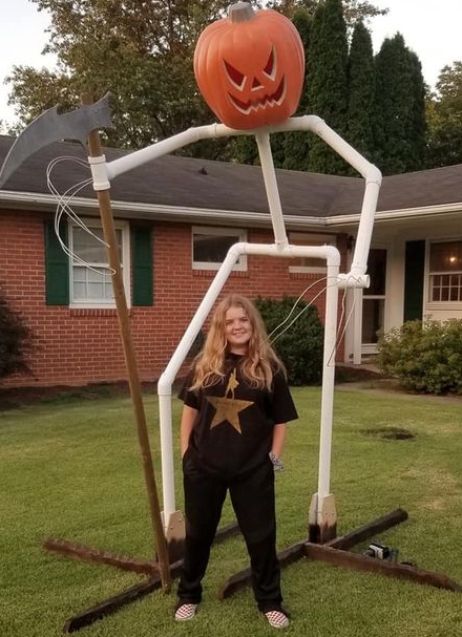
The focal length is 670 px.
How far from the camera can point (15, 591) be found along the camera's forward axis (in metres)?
3.17

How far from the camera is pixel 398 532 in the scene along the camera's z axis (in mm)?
3904

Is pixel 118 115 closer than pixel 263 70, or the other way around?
pixel 263 70

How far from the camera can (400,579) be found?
320 cm

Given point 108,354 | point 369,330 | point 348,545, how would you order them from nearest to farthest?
point 348,545, point 108,354, point 369,330

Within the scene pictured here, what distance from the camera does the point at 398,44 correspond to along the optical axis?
2379 centimetres

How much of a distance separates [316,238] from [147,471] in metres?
9.49

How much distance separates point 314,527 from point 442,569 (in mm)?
669

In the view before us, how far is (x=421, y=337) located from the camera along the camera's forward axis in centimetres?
929

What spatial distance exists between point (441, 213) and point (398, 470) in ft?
18.2

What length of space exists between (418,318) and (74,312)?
623cm

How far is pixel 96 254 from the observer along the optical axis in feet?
33.2

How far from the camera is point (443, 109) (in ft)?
96.3

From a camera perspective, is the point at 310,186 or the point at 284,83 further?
the point at 310,186

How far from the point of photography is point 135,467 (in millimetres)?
5398

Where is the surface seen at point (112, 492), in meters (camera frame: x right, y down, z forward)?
(-0.83, 1.22, 4.72)

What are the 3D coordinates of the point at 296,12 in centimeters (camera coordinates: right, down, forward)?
(232, -1086, 2397)

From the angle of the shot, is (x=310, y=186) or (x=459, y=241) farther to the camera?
(x=310, y=186)

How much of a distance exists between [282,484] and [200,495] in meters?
2.12

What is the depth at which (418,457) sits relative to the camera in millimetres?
5642

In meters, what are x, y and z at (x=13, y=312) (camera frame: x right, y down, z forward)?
(-2.68, -0.08, 8.29)

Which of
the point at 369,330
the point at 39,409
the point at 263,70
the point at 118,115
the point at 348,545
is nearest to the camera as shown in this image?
the point at 263,70

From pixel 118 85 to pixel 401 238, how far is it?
15778mm
